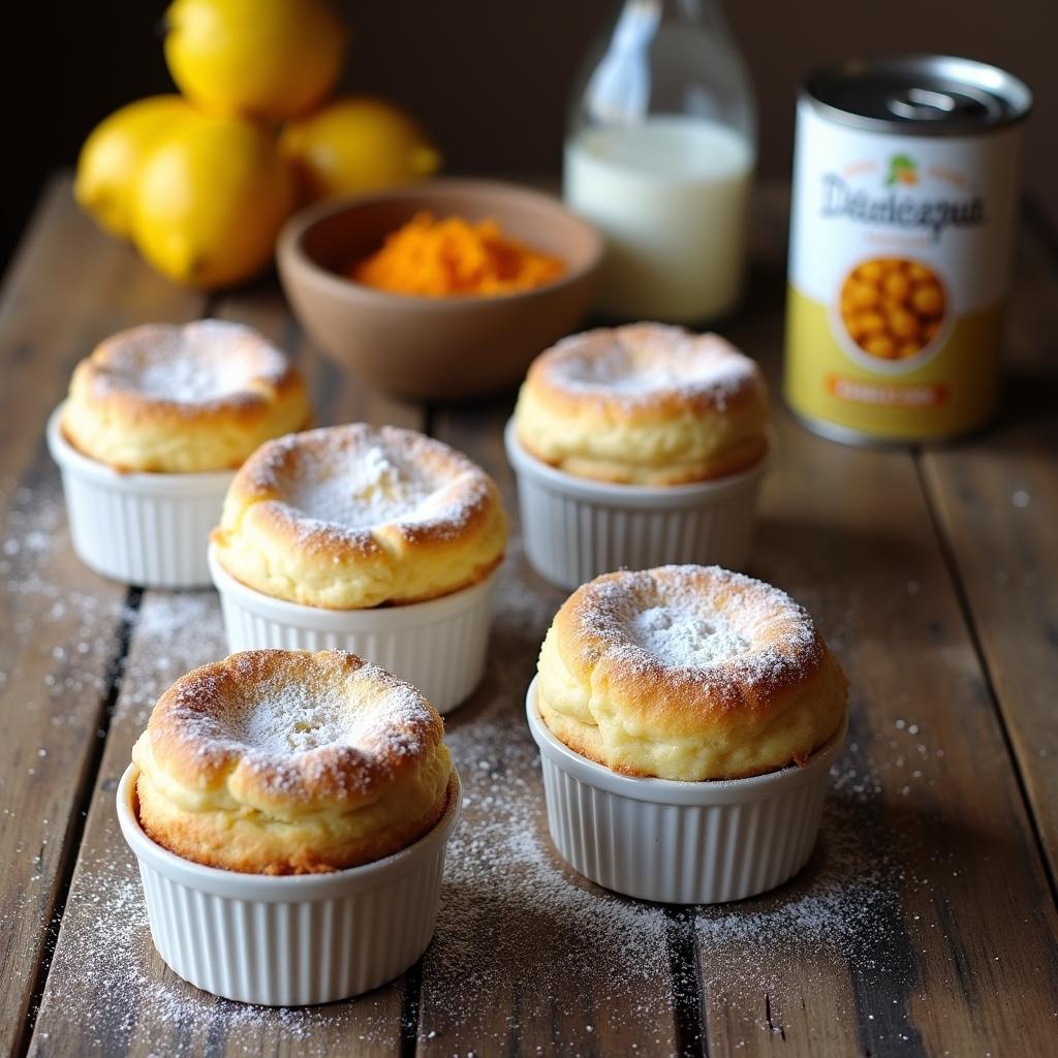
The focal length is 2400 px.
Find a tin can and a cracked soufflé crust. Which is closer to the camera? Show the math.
Tin can: at (902, 246), depth ≈ 77.7 cm
Cracked soufflé crust: at (291, 764), depth ≈ 57.1 cm
Depths: 57.1 < 77.7
Answer: cracked soufflé crust
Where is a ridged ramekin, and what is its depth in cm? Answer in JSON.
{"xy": [289, 918], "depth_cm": 57.2}
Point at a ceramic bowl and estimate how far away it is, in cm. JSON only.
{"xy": [436, 324], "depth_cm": 79.8}
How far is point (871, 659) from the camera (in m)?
0.70
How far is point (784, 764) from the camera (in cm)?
60.3
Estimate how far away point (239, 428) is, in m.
0.72
